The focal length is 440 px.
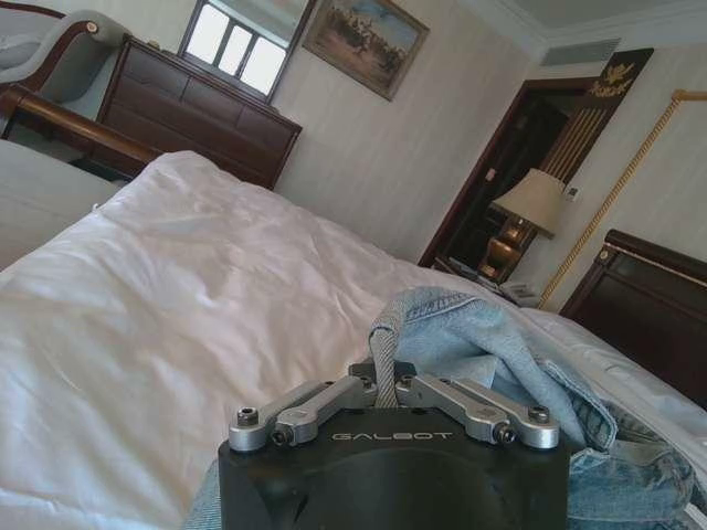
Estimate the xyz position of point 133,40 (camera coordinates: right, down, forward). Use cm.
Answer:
(-131.1, -135.9, 255.5)

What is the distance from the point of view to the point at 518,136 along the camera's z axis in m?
3.70

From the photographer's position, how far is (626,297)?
6.920ft

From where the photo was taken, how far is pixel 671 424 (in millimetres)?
1043

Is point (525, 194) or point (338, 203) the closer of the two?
point (525, 194)

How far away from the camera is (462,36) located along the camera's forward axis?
344.4 centimetres

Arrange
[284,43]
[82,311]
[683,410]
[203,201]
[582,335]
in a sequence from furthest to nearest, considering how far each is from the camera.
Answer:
1. [284,43]
2. [582,335]
3. [683,410]
4. [203,201]
5. [82,311]

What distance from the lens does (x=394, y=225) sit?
12.837 feet

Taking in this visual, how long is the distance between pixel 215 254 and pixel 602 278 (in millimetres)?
2134

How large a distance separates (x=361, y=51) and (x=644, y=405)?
3063 mm

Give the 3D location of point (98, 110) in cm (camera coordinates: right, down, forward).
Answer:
(-156.9, -97.5, 264.9)

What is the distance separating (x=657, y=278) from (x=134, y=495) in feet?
7.57

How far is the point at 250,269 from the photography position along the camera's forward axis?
808mm

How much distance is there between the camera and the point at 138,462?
31.7cm

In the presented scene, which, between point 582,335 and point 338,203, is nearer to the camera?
point 582,335

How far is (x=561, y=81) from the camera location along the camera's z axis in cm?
322.4

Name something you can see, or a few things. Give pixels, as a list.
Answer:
- denim (464, 331)

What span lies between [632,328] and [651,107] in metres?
1.32
